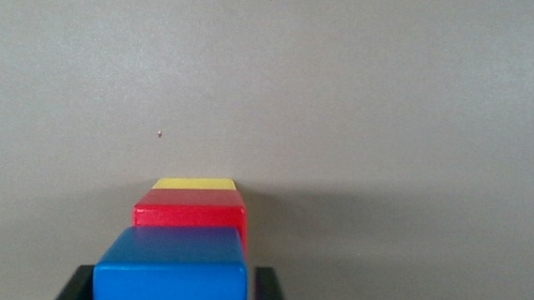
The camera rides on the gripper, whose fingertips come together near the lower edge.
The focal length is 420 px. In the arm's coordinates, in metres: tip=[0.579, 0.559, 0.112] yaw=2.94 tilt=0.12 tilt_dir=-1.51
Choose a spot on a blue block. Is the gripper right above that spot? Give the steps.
Blue block: pixel (169, 285)
Where the gripper would land: (179, 288)
Offset right in the picture ≈ 0.001 m
Offset up in the picture ≈ 0.012 m
Picture right, in the arm's axes = (cos(yaw), sin(yaw)) = (cos(2.94), sin(2.94)) = (-0.980, 0.200)
Picture up, in the arm's axes = (-sin(yaw), cos(yaw)) = (-0.200, -0.980)
Move = offset right * picture right + offset up * picture up = 0.001 * (-0.980, 0.200) + 0.012 * (-0.200, -0.980) = (-0.003, -0.012) m
New position = tip + move = (0.579, 0.559) + (-0.003, -0.012) = (0.576, 0.547) m
Length of the move = sqrt((-0.003)^2 + (-0.012)^2) = 0.012 m
Lined up (within 0.02 m)? 0.012 < 0.02, so yes
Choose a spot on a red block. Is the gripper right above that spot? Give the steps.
Red block: pixel (177, 208)
Where the gripper would land: (179, 288)
Offset right in the picture ≈ -0.002 m
Offset up in the picture ≈ 0.029 m
Picture right, in the arm's axes = (cos(yaw), sin(yaw)) = (cos(2.94), sin(2.94)) = (-0.980, 0.200)
Picture up, in the arm's axes = (-sin(yaw), cos(yaw)) = (-0.200, -0.980)
Move = offset right * picture right + offset up * picture up = -0.002 * (-0.980, 0.200) + 0.029 * (-0.200, -0.980) = (-0.004, -0.029) m
New position = tip + move = (0.579, 0.559) + (-0.004, -0.029) = (0.575, 0.530) m
Length of the move = sqrt((-0.004)^2 + (-0.029)^2) = 0.029 m
Lined up (within 0.02 m)? 0.029 >= 0.02, so no
